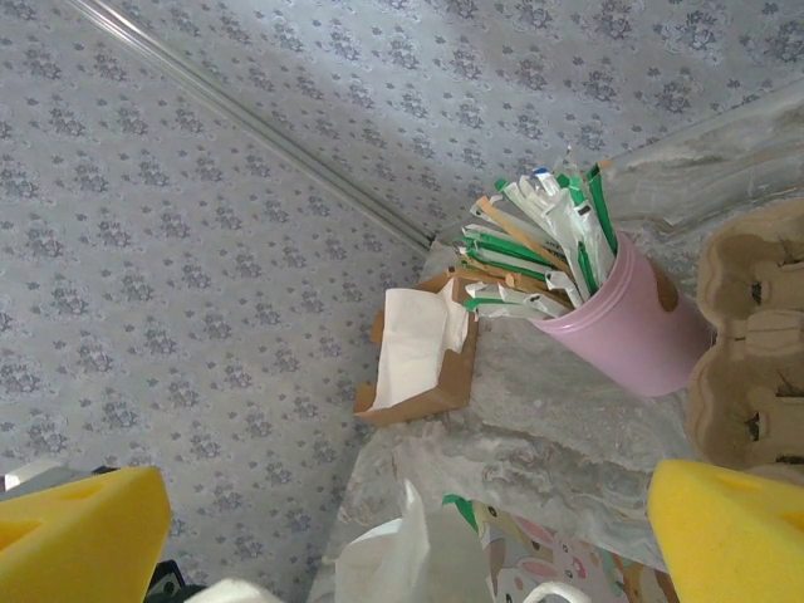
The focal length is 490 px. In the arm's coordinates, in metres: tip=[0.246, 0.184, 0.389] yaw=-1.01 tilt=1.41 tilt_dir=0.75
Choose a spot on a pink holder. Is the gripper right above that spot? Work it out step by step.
Pink holder: at (622, 333)
Spot straight below the gripper: below the picture
Gap right in the picture ≈ -0.028 m
Gap up in the picture ≈ 0.242 m
Picture right, in the arm's axes = (cos(yaw), sin(yaw)) = (cos(-1.01), sin(-1.01)) = (0.532, -0.847)
Picture up, in the arm's axes = (-sin(yaw), cos(yaw)) = (0.847, 0.532)
Move = gap right * picture right + gap up * picture up = -0.028 * (0.532, -0.847) + 0.242 * (0.847, 0.532) = (0.190, 0.152) m
Goal = tip + move = (0.246, 0.184) + (0.190, 0.152) = (0.436, 0.336) m
Distance to move = sqrt(0.190^2 + 0.152^2) = 0.243 m
Lined up (within 0.02 m)? 0.243 >= 0.02, so no
